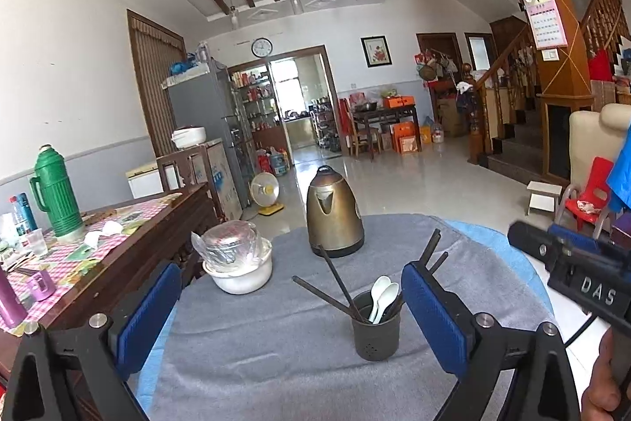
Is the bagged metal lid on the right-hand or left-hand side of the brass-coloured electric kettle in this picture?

Left.

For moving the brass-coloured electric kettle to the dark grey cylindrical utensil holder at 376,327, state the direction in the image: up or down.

Down.

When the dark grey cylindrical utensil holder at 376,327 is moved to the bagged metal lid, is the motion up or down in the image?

Up.

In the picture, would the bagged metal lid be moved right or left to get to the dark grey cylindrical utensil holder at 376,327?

Right.

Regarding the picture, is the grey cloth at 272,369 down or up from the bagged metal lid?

Down.

